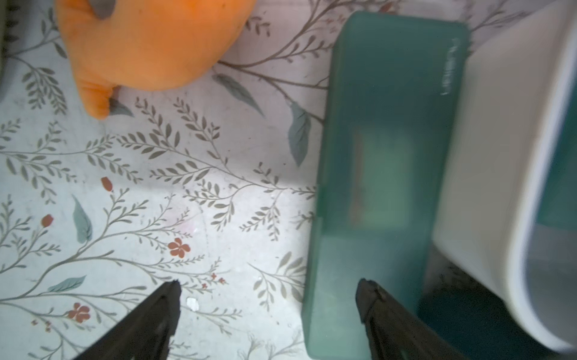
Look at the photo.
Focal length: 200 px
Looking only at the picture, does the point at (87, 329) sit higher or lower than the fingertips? Lower
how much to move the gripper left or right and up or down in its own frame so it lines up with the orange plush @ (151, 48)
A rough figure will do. Left: 6 cm / up: 10 cm
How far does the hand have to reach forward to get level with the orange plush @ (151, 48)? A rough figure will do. 5 cm
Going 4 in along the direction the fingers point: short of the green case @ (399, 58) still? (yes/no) No
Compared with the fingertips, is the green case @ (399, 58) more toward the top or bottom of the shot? Top
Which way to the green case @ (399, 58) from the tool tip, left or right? Right
